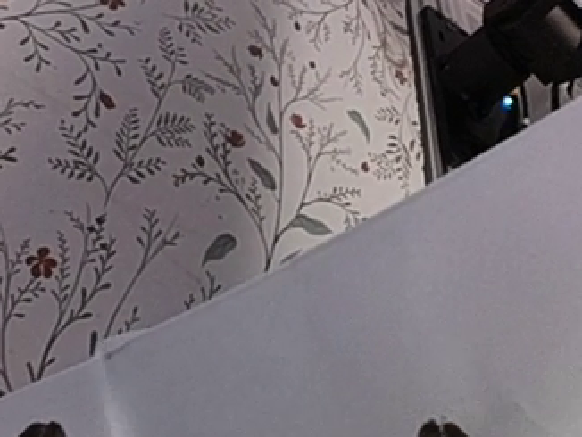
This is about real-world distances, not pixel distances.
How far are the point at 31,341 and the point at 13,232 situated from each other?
0.050 m

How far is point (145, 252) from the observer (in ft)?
0.935

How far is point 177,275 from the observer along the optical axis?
290 mm

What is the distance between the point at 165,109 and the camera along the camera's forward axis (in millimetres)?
331

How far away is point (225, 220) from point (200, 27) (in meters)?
0.139

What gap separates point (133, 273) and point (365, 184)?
0.182 meters

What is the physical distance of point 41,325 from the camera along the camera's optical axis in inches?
9.39

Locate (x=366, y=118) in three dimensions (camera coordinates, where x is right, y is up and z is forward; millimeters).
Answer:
(56, 72, 438)

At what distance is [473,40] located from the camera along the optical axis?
49.0 centimetres

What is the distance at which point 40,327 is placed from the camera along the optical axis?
239mm

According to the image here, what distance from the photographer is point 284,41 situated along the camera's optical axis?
42.3cm

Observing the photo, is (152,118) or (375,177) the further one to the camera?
(375,177)

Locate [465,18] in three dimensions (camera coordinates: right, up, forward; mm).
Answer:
(197, 218, 634)

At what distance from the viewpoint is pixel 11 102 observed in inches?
10.75

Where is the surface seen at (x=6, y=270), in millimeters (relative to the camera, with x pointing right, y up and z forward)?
(-120, -24, 239)

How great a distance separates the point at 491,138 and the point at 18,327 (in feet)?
1.408

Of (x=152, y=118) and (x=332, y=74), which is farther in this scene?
(x=332, y=74)

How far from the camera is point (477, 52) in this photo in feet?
1.599

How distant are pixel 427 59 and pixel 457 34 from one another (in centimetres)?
8.6

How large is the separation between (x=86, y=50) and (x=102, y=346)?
165 millimetres
